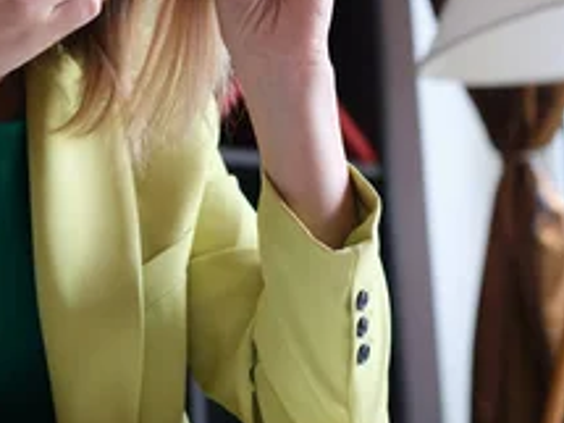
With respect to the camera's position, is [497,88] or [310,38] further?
[497,88]

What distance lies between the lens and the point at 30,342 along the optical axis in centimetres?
117

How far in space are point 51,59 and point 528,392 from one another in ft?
4.59

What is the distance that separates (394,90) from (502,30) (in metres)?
0.70

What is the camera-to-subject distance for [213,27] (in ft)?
4.23

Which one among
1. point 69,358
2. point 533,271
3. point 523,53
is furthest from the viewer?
point 533,271

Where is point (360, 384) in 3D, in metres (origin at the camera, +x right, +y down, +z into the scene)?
(0.05, 0.12, 1.08)

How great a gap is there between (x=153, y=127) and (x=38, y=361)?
0.20 meters

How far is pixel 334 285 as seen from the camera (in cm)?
105

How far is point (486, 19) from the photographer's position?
1.80m

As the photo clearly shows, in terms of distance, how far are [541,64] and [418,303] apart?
2.58 ft

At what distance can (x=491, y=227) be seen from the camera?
249 centimetres

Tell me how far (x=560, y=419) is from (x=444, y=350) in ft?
2.64

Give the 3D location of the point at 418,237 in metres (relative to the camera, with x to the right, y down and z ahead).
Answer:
(0.23, 0.04, 2.76)

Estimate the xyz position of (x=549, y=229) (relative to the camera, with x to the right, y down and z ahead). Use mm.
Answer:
(402, 27, 2455)

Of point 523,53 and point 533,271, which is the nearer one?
point 523,53

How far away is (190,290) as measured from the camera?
1235 millimetres

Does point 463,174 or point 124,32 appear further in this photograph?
point 463,174

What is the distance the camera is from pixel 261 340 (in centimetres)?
111

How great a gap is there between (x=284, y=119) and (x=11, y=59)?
25cm

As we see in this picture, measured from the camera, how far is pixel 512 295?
2.47 meters

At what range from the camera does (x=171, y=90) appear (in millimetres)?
1248

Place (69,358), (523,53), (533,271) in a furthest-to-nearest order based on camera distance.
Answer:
(533,271), (523,53), (69,358)
